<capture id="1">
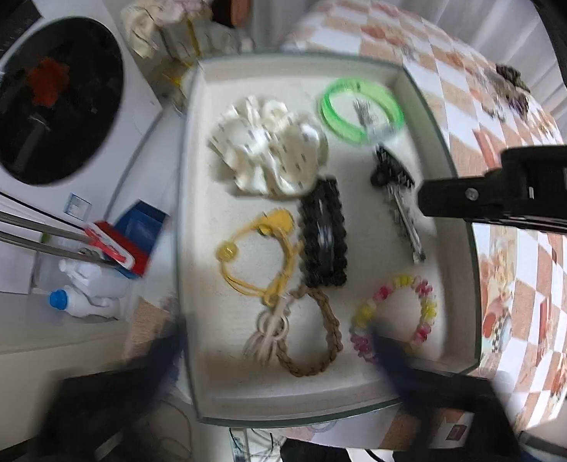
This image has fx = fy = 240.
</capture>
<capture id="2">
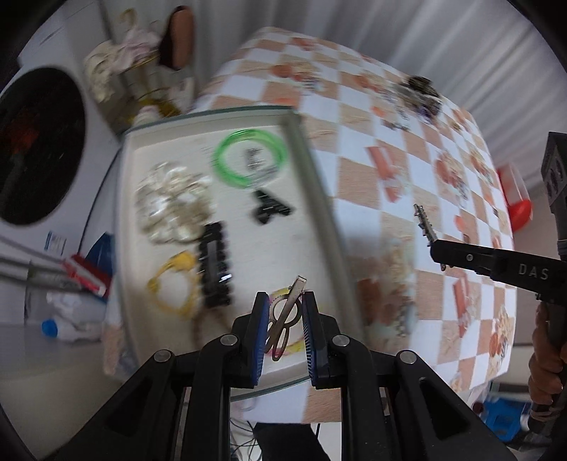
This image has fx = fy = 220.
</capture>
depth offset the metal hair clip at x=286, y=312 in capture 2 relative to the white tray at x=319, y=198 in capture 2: -97 millimeters
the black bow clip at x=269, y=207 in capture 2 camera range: 218 millimeters
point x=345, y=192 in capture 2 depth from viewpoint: 260 millimeters
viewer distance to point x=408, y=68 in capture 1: 238 millimeters
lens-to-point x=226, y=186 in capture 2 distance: 224 millimeters
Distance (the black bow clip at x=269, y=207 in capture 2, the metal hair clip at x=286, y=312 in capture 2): 120 millimeters
